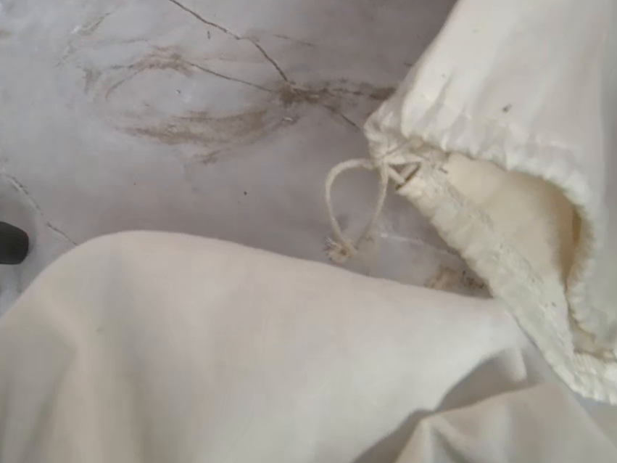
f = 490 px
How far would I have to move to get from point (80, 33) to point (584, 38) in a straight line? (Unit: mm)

222 millimetres

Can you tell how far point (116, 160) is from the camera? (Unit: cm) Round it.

23 centimetres

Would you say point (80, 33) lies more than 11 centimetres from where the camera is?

Yes

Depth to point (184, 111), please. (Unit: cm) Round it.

24 centimetres

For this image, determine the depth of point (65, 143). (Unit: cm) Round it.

23 centimetres

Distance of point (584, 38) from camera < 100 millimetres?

No

